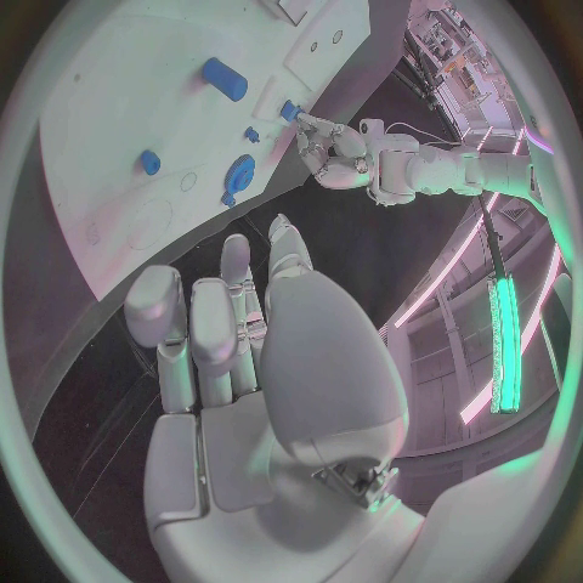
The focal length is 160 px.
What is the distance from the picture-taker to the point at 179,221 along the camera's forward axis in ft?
0.646

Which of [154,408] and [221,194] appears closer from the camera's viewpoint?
[221,194]

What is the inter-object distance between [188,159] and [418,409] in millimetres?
3231

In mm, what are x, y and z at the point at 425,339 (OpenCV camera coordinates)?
(2281, 627, 2053)

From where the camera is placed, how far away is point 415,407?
1851 mm

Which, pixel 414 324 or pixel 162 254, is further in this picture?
pixel 414 324

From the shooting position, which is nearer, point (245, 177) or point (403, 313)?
point (245, 177)

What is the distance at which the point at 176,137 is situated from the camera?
10.5 cm

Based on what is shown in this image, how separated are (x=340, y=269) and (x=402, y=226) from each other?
51.8 centimetres

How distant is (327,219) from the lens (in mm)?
1031

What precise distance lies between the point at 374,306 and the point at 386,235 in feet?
1.488

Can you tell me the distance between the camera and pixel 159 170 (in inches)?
4.39

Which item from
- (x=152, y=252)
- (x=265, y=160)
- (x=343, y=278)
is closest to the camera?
(x=152, y=252)

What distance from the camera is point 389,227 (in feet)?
3.157

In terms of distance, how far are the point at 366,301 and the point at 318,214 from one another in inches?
25.18

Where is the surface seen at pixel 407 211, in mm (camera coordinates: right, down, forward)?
(835, -438, 892)

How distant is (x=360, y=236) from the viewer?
1026mm

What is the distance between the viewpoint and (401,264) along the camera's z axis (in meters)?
1.027

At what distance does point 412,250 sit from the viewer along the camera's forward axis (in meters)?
0.976

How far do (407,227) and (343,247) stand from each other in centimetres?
49.3

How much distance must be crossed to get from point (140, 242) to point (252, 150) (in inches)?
7.83

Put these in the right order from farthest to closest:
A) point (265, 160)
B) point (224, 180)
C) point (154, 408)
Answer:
point (154, 408) > point (265, 160) > point (224, 180)

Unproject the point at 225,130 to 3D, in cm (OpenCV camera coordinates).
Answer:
(-7.2, -15.3, 15.1)
